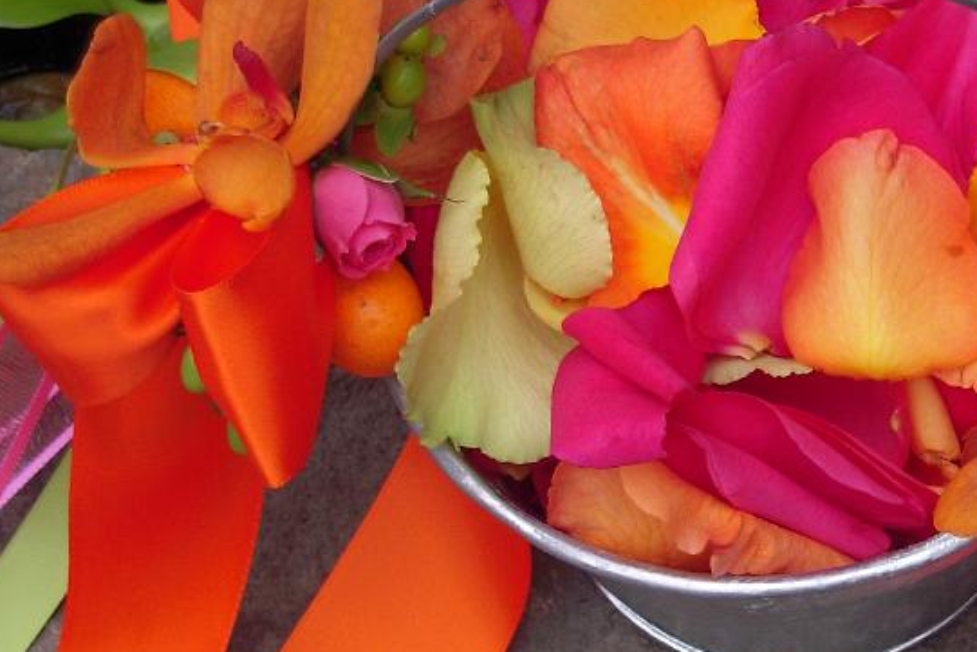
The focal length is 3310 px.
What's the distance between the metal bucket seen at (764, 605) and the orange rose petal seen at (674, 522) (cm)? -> 2.3cm or so.
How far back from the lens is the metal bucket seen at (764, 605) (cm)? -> Somewhere near 59.2cm.
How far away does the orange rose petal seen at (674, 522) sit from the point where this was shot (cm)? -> The orange rose petal seen at (674, 522) sits about 58.5cm away.
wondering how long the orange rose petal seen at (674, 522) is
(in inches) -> Probably 2.1in.
